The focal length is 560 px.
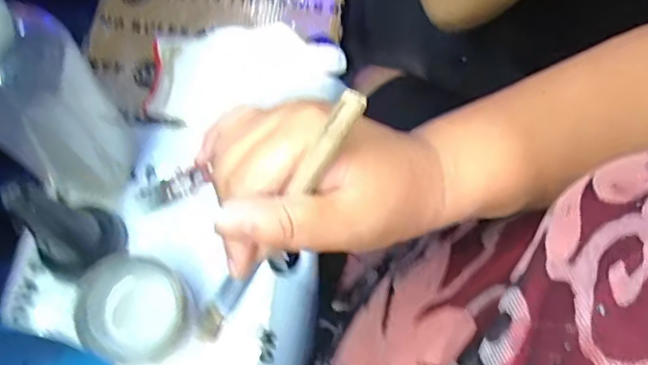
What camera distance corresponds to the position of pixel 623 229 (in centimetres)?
21.9

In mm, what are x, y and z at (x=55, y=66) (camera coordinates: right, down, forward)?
(-171, -73, 358)

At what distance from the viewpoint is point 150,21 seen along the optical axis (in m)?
0.57

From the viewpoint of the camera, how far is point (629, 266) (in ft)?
0.67

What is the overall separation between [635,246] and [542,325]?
0.05m

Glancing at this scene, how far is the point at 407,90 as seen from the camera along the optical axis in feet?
2.23

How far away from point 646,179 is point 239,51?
1.296 ft

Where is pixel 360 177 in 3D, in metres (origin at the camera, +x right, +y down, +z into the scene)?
(0.016, -0.002, 0.246)

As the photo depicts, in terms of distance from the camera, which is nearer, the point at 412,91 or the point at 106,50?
the point at 106,50

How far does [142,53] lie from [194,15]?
0.07 m

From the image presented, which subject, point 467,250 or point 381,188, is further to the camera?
point 467,250

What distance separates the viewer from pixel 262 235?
230 mm

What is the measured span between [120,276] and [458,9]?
14.44 inches

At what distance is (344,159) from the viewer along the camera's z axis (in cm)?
24.5

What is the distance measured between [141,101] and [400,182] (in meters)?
0.36

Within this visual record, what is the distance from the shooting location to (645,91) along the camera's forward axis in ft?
1.02

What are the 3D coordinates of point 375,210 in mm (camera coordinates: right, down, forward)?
(22, 12, 247)

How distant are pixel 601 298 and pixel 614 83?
160mm

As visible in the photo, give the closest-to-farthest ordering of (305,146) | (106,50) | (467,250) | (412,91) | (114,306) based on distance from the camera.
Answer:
(305,146) → (467,250) → (114,306) → (106,50) → (412,91)

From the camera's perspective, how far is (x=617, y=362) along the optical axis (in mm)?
192

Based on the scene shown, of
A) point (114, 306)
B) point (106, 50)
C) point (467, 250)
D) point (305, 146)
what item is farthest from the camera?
point (106, 50)

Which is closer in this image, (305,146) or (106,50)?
(305,146)

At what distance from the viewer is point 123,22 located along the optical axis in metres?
0.57
